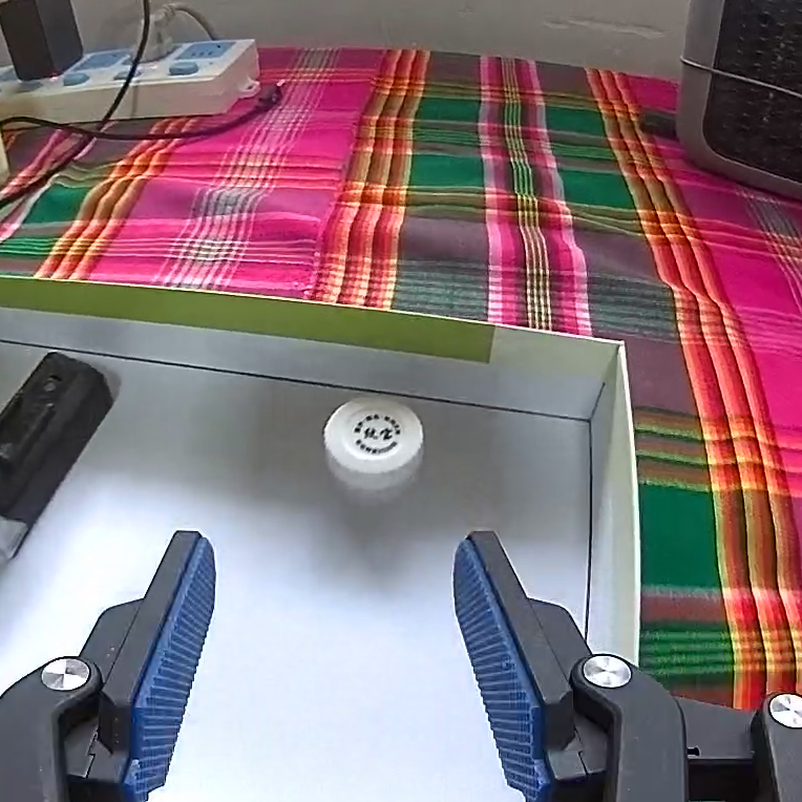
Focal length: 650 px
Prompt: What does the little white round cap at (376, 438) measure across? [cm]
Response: 2.6 centimeters

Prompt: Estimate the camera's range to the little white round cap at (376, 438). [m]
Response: About 0.173 meters from the camera.

